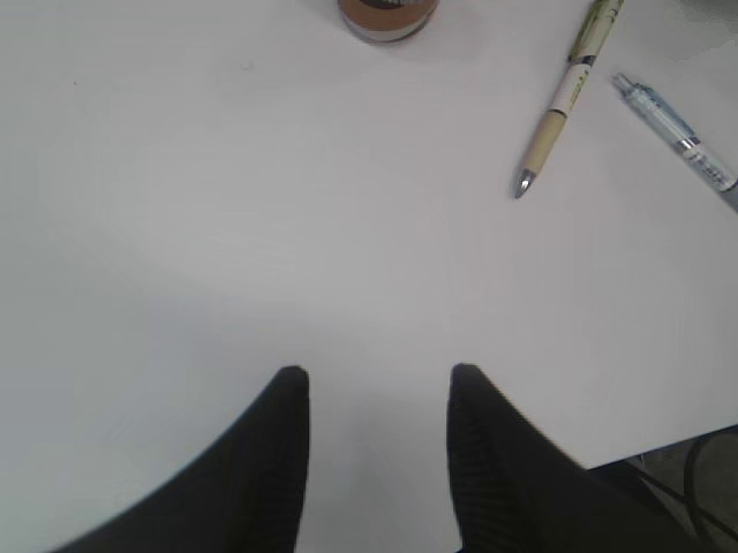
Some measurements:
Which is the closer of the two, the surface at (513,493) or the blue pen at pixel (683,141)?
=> the surface at (513,493)
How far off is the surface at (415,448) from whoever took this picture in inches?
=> 12.2 inches
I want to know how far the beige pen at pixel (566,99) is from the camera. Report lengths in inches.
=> 13.0 inches
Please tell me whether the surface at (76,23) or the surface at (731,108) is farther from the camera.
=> the surface at (731,108)
